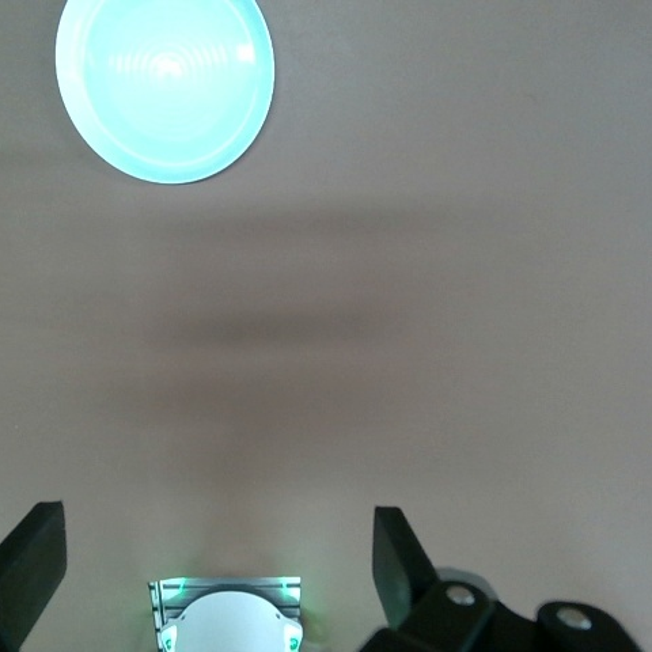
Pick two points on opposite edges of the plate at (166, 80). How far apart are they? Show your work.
True size ≈ 18.3 cm
Edges: (60, 91), (272, 91)
Size in the image = 272 - 60 = 212 px
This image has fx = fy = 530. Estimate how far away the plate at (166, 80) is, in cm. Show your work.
Depth = focal length * true size / size in the image = 530 * 18.3 / 212 = 45.8 cm
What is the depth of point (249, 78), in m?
0.457
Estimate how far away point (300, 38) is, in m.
0.452
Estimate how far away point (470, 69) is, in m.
0.459
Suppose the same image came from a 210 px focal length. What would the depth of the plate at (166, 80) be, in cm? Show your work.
Depth = focal length * true size / size in the image = 210 * 18.3 / 212 = 18.1 cm
